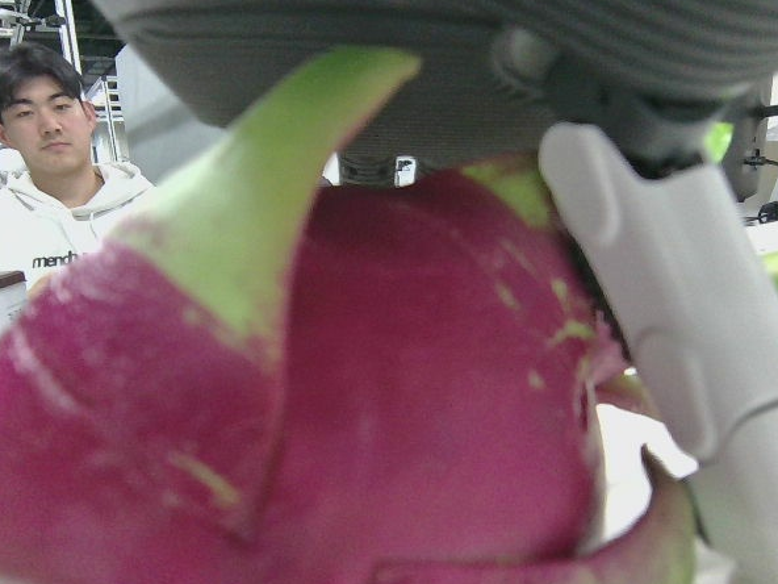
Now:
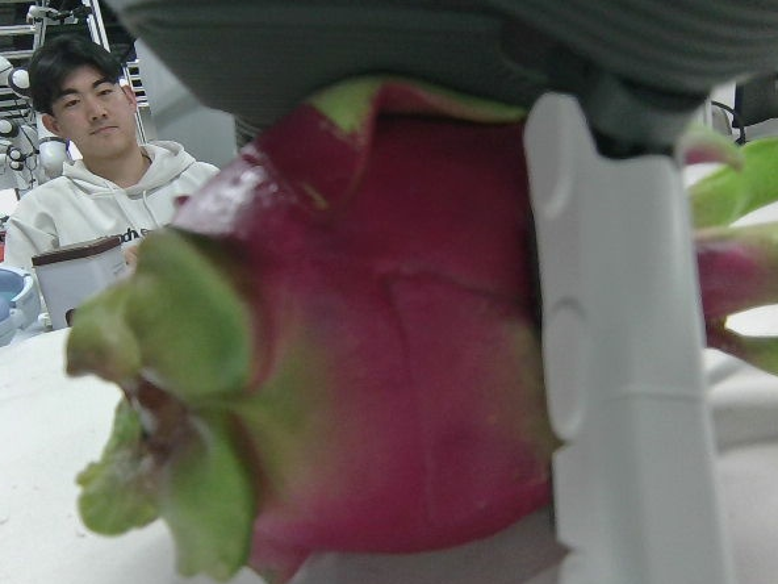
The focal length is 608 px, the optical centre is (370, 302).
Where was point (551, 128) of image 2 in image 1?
moved
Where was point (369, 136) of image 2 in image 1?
moved
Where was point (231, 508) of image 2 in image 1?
out of view
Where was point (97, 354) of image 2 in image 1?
out of view
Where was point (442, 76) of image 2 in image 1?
moved
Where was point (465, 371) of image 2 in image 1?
out of view
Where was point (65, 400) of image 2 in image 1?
out of view
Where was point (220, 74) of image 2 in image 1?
on the gripper
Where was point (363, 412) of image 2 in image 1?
out of view
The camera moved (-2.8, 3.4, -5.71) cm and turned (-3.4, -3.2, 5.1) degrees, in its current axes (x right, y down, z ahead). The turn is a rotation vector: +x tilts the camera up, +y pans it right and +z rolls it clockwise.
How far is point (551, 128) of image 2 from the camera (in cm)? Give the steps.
In image 1: it moved, so can't triangulate
Depth by eye ≈ 7.8 cm
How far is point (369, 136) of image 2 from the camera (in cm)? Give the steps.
In image 1: it moved, so can't triangulate
Depth by eye ≈ 8.4 cm
